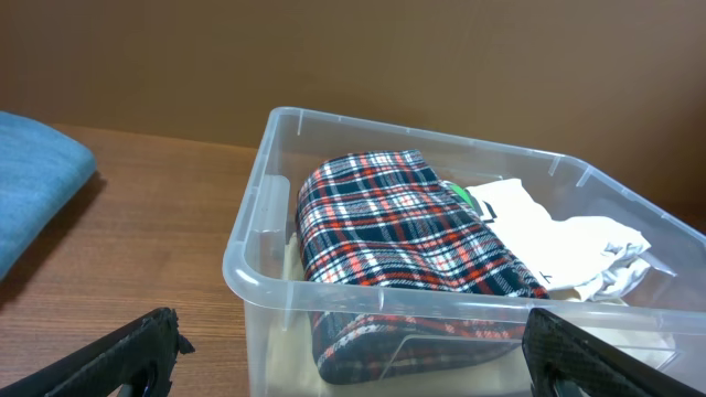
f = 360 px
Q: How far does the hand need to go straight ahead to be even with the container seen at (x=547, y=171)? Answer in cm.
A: 34.0 cm
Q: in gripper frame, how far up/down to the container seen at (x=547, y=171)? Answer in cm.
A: down 9.0 cm
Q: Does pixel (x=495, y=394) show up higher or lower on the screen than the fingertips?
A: lower
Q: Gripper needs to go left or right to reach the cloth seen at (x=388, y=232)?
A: right
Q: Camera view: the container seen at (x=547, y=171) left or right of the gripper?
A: right
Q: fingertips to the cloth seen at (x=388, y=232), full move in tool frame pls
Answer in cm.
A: right 2.7 cm, down 7.6 cm, forward 17.2 cm
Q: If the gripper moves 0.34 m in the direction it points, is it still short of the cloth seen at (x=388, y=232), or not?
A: no
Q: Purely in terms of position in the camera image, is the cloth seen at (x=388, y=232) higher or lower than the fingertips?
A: higher
